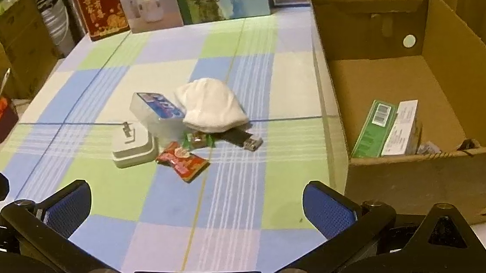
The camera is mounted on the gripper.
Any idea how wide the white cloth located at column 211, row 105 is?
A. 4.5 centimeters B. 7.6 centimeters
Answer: B
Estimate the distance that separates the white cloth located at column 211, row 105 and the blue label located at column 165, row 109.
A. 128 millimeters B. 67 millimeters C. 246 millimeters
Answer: B
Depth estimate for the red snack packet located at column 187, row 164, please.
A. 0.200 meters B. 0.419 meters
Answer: B
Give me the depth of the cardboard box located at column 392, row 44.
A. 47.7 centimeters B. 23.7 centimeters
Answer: A
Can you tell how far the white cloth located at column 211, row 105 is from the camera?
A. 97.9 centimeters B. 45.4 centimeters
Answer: B
